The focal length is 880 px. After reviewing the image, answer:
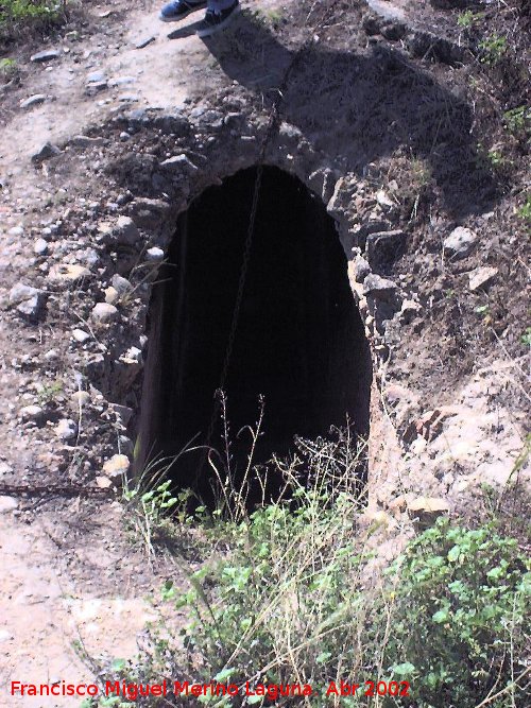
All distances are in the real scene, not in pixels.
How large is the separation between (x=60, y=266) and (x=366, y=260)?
5.87 ft

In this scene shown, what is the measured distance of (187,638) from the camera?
301 centimetres

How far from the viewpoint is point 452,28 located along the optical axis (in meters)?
5.79

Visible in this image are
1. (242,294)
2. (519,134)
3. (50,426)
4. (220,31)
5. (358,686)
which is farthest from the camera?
(242,294)

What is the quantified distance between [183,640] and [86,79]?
4288 millimetres

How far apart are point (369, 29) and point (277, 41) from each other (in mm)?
632

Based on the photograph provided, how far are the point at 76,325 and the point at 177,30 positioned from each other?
2.65m

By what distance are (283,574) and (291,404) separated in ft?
17.1

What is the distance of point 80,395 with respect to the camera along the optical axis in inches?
177

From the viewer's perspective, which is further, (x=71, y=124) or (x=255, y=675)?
(x=71, y=124)

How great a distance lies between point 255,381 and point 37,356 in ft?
13.6

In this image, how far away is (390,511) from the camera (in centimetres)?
423

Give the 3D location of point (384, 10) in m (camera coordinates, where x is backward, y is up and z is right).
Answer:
(-5.93, 2.31, 0.80)

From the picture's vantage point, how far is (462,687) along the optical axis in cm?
276

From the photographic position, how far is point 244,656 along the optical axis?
115 inches

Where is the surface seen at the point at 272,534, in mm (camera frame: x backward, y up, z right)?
(-3410, -697, 27)

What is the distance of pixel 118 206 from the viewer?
5410 millimetres

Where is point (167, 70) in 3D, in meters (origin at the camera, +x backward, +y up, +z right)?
(-6.00, 1.93, -0.67)

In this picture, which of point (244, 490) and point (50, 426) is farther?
point (244, 490)

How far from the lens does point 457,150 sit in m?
5.32

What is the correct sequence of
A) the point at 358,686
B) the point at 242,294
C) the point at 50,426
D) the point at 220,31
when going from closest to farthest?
the point at 358,686 → the point at 50,426 → the point at 220,31 → the point at 242,294

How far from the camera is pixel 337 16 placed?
611 centimetres

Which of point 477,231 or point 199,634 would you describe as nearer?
point 199,634
